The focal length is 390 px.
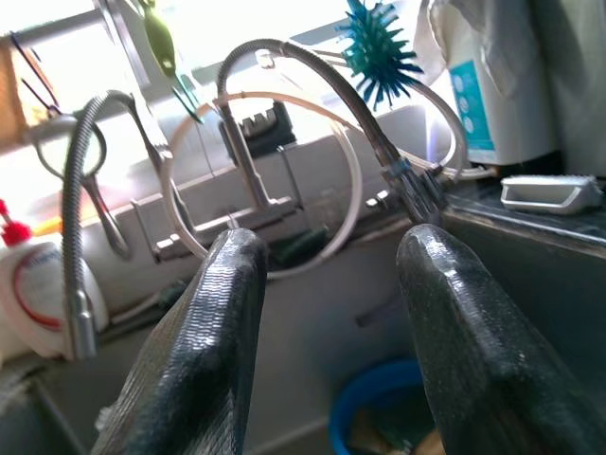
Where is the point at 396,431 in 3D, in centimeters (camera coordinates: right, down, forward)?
(10.0, 23.2, 41.1)

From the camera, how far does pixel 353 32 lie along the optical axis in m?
0.323

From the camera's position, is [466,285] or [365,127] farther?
[365,127]

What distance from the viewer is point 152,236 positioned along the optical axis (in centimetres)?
45.9

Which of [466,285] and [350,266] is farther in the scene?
[350,266]

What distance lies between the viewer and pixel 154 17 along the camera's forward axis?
0.392 metres

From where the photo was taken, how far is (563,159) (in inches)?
14.22

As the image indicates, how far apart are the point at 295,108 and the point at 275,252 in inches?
7.53

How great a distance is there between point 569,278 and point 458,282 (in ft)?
0.925

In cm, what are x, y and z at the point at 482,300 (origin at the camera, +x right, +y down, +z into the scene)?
(3.0, 1.3, 6.4)

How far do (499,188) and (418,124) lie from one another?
0.446ft

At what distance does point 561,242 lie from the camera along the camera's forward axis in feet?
0.938

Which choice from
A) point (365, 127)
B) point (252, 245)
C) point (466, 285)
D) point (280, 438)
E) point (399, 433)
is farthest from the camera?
point (280, 438)

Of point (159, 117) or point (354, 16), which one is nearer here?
point (354, 16)

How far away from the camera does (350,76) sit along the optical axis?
32.6 cm

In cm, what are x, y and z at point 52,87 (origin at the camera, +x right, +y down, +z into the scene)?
(-31.0, -16.5, 45.0)

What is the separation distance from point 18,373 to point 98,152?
0.269 metres

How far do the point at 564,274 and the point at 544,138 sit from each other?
0.156 meters

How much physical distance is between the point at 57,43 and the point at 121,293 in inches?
12.34

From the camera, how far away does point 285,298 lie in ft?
1.494

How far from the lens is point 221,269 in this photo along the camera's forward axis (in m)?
0.073

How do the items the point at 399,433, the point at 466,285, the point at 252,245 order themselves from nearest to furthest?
the point at 466,285 < the point at 252,245 < the point at 399,433

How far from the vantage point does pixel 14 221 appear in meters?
0.414
